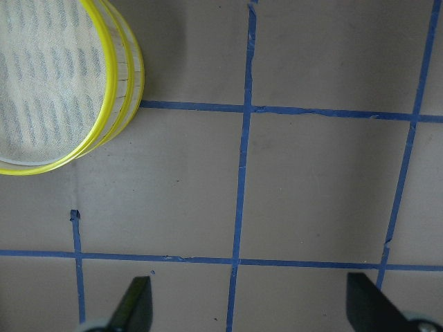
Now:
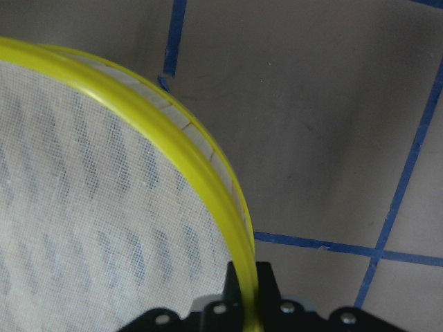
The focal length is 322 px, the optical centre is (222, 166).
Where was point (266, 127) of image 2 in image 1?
[322, 29]
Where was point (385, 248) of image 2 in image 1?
[421, 113]
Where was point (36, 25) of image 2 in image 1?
out of view
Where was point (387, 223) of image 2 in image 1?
[419, 92]
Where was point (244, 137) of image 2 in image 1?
[307, 39]
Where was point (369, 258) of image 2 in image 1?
[409, 121]
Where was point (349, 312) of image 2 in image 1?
on the gripper
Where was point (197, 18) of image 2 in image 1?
out of view
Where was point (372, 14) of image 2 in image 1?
out of view
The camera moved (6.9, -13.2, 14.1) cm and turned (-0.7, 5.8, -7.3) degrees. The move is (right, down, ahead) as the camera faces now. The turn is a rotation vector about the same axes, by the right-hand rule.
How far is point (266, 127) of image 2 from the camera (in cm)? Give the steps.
Same point in image 1: (322, 29)
Lens distortion: small
With the camera's turn undone = (322, 29) rotated by (0.7, -5.8, 7.3) degrees = (304, 40)
Disparity in y = 40 − 127 = -87 px
Pixels from centre = 40 − 166 = -126 px
Depth = (focal length × move down − pixels from centre × move ahead) / disparity = (322 × (-13.2) − (-126) × 14.1) / (-87) = (-4250.4 − (-1776.6)) / (-87) = -2473.8 / (-87) = 28.4 cm
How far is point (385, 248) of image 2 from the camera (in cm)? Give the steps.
Same point in image 1: (421, 113)
Lens distortion: small
With the camera's turn undone = (421, 113) rotated by (0.7, -5.8, 7.3) degrees = (384, 134)
Disparity in y = 134 − 248 = -114 px
Pixels from centre = 134 − 166 = -32 px
Depth = (focal length × move down − pixels from centre × move ahead) / disparity = (322 × (-13.2) − (-32) × 14.1) / (-114) = (-4250.4 − (-451.2)) / (-114) = -3799.2 / (-114) = 33.3 cm
